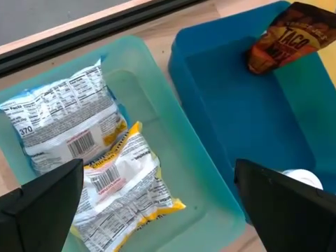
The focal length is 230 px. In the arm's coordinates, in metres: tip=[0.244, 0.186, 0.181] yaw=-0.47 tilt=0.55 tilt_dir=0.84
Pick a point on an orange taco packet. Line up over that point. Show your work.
Orange taco packet: pixel (289, 35)
Going straight down, the gripper lands at: (130, 168)
Error right in the picture ≈ 0.198 m
Error up in the picture ≈ 0.163 m
Picture right, in the arm's axes = (cos(yaw), sin(yaw)) = (cos(-0.47), sin(-0.47)) = (0.892, -0.453)
Picture up, in the arm's axes = (-sin(yaw), cos(yaw)) = (0.453, 0.892)
Move = error right × picture right + error up × picture up = 0.198 × (0.892, -0.453) + 0.163 × (0.453, 0.892) = (0.250, 0.056) m
Target = tip + move = (0.244, 0.186) + (0.250, 0.056) = (0.494, 0.242) m
Length of the move = √(0.250² + 0.056²) = 0.256 m
Already lined up (within 0.02 m)? 0.256 ≥ 0.02, so no
